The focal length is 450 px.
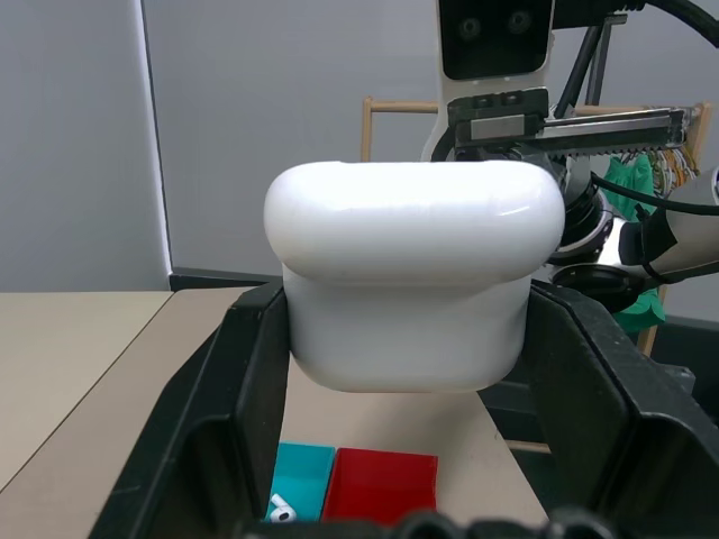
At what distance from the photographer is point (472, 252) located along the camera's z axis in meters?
0.075

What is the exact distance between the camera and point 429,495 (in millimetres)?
298

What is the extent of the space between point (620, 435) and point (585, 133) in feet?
0.370

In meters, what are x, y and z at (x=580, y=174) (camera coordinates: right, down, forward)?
(0.139, -0.062, 0.279)

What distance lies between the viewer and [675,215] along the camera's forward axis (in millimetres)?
294

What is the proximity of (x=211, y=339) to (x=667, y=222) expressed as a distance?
1.079 ft

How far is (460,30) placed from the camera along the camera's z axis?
6.02 inches

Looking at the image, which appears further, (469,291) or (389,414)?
(389,414)

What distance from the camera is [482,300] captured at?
86 mm

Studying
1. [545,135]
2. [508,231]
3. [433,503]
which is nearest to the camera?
[508,231]

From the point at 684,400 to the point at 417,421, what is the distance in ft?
1.099

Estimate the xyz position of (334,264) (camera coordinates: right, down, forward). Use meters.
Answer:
(-0.004, -0.001, 0.077)

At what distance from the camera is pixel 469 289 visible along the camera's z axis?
0.085m

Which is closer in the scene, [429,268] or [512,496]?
[429,268]

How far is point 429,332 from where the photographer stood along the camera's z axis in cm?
8.9

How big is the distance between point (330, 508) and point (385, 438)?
0.290 ft

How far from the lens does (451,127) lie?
0.537ft

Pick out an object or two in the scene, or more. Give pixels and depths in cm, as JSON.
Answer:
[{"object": "white case", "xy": [410, 281], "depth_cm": 8.1}]
